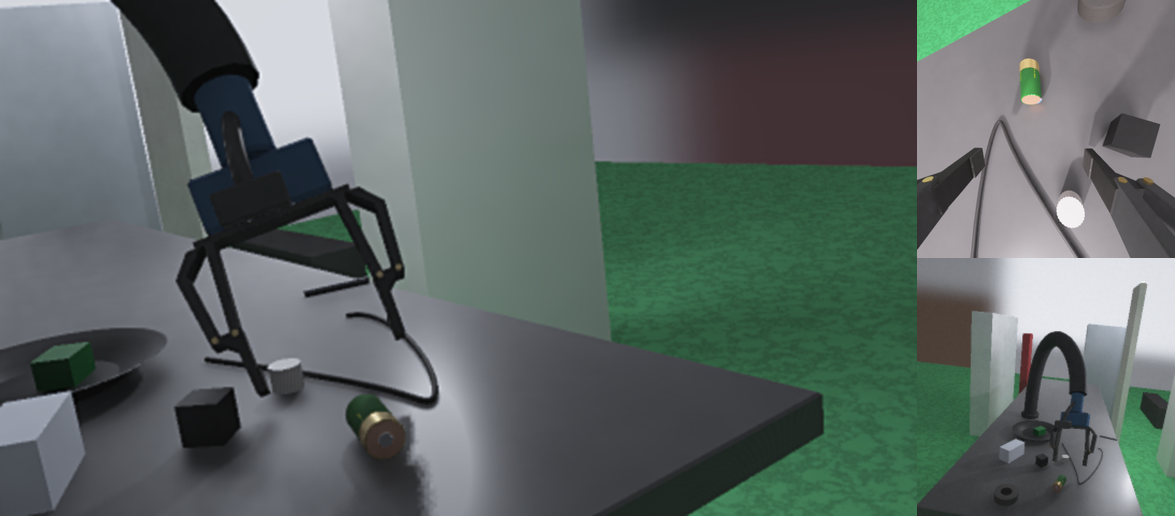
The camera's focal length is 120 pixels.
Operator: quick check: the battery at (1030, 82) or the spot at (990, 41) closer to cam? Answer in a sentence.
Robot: The battery at (1030, 82) is closer to the camera.
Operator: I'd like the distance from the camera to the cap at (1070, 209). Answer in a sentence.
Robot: Its depth is about 10.5 centimeters.
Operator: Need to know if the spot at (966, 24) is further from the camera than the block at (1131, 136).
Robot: yes
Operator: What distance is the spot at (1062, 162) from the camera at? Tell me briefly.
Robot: Somewhere near 13.4 centimeters.
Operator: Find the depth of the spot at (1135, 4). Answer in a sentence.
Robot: It's 16.0 centimeters away.
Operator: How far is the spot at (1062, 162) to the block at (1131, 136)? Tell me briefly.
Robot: 7.2 centimeters
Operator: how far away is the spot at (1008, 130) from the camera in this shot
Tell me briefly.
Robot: About 15.6 centimeters from the camera.
